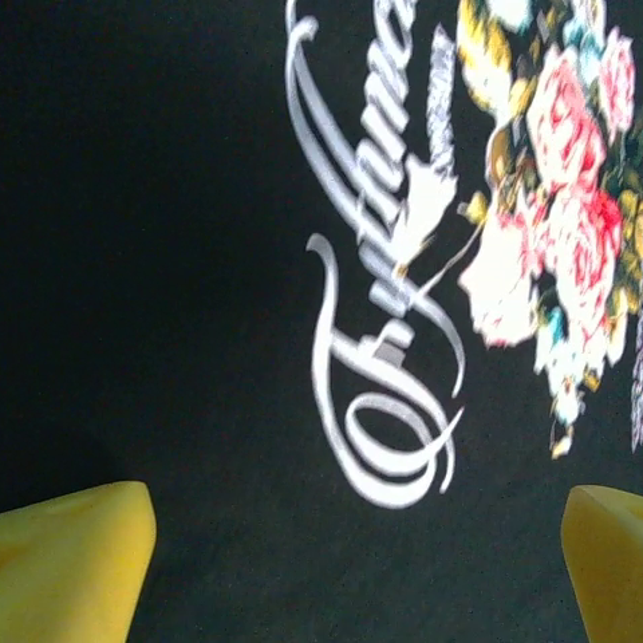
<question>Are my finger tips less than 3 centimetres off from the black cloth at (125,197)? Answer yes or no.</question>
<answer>No</answer>
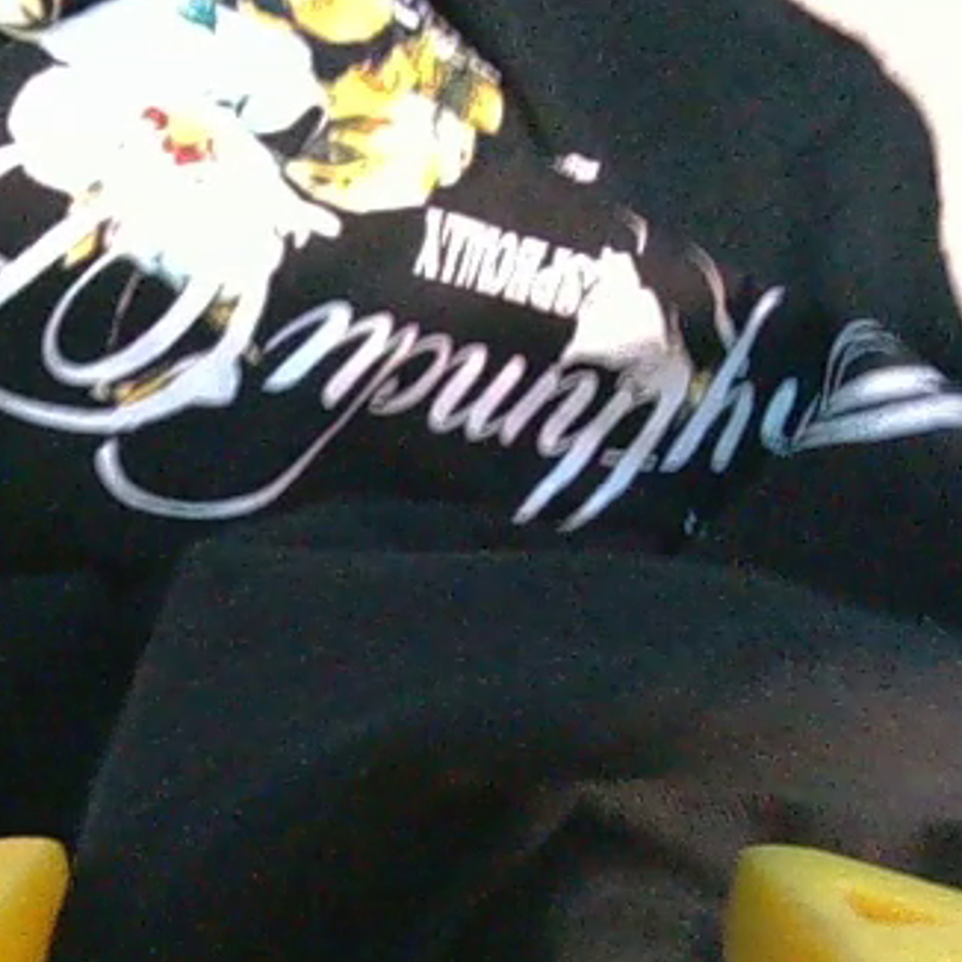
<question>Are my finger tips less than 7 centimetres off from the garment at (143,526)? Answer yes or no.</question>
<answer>No</answer>
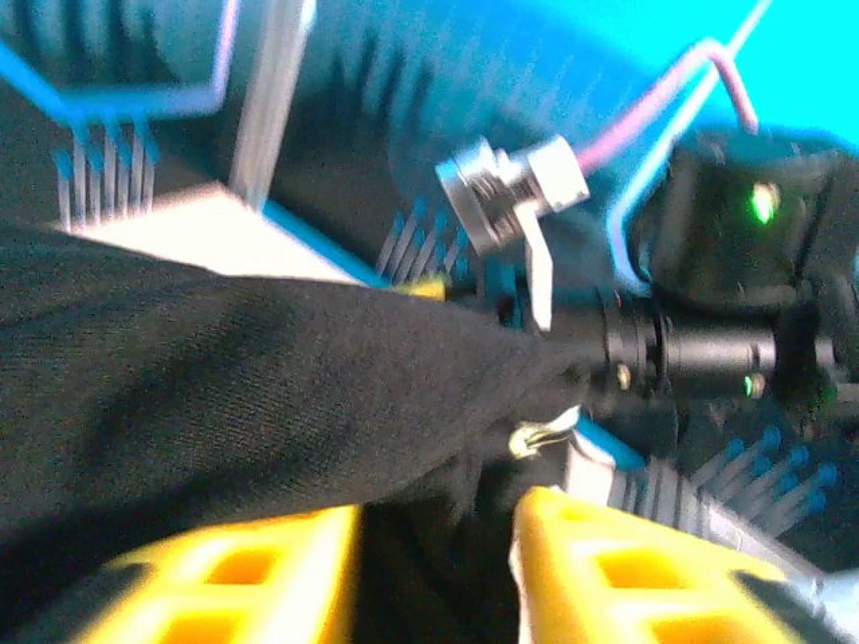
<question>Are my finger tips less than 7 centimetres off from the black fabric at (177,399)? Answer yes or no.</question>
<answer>Yes</answer>
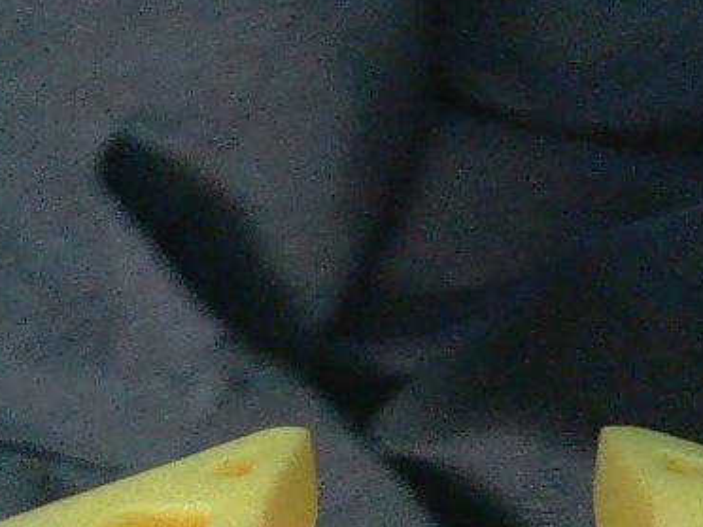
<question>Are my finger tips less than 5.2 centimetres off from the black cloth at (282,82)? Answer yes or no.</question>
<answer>No</answer>
